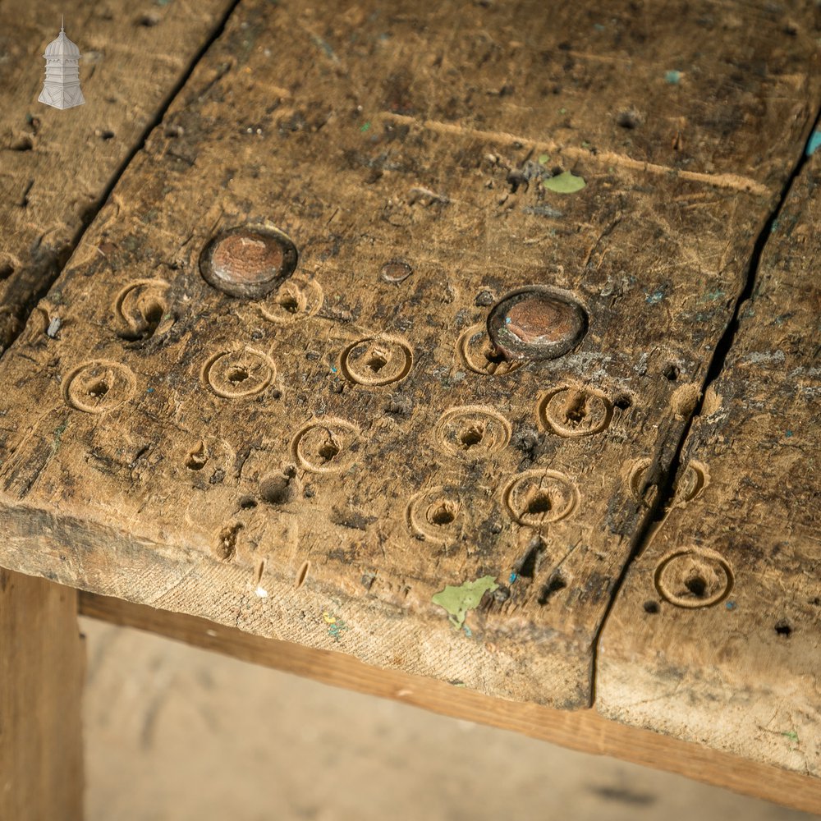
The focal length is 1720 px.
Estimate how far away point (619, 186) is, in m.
0.533
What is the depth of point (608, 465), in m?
0.479
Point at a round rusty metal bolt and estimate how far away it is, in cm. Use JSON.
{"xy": [248, 260], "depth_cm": 52.3}
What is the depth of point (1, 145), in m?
0.559
